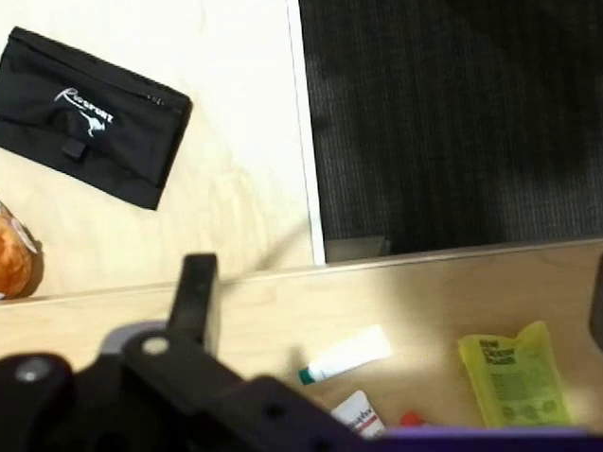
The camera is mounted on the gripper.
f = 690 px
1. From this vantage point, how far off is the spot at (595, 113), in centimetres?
roughly 118.6 centimetres
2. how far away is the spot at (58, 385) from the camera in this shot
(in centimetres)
roughly 10.3 centimetres
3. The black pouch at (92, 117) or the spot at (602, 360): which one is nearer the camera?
the spot at (602, 360)
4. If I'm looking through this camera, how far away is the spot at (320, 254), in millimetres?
roughly 582 millimetres
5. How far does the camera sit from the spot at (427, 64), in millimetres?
roughly 1216 millimetres
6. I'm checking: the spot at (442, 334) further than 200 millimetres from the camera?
yes
